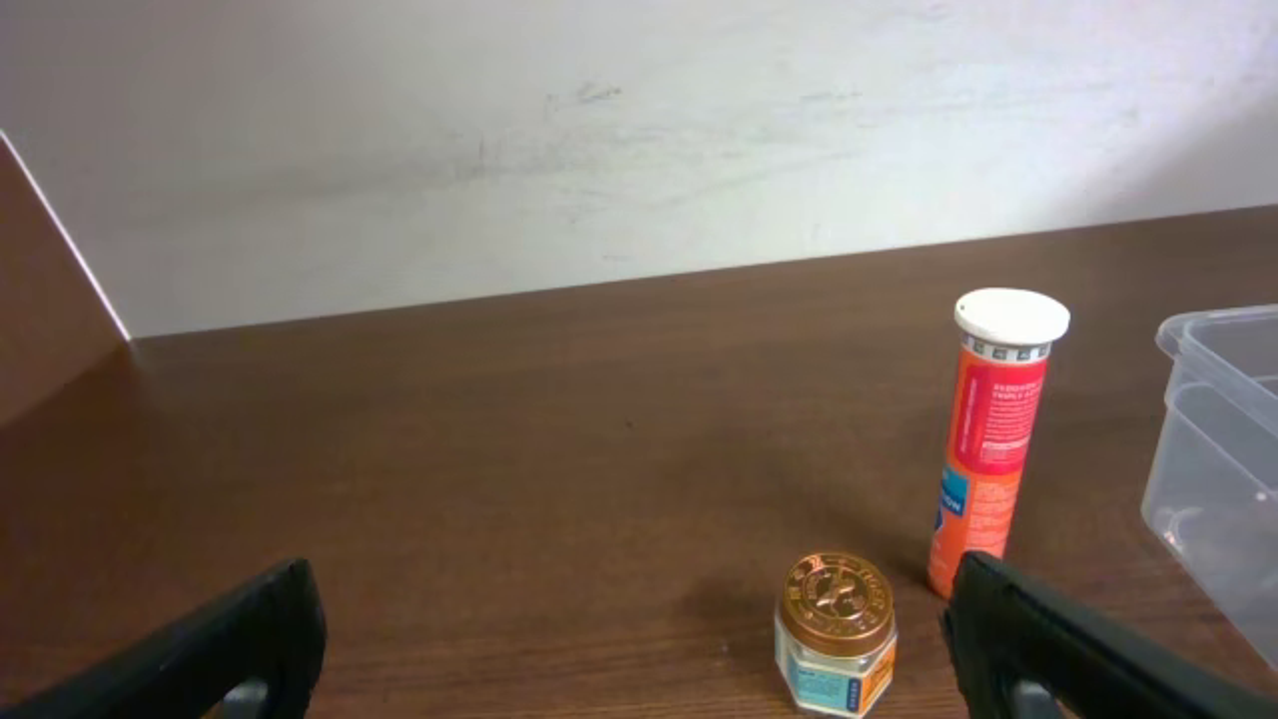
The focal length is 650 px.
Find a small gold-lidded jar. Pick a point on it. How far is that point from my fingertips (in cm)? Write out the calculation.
Where the fingertips would meet: at (635, 591), depth: about 9.5 cm
Small gold-lidded jar: at (835, 638), depth: about 21.5 cm
Ahead = object depth - fingertip depth = 21.5 - 9.5 = 12.0 cm
Right of the fingertips: about 6.5 cm
Down from the fingertips: about 5.8 cm
Total distance = sqrt(ahead^2 + right^2 + down^2) = sqrt(12.0^2 + 6.5^2 + 5.8^2) = 14.8 cm
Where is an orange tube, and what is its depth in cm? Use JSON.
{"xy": [997, 450], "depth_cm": 23.3}
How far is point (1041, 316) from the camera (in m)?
0.219
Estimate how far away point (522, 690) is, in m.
0.269
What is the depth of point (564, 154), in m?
0.585
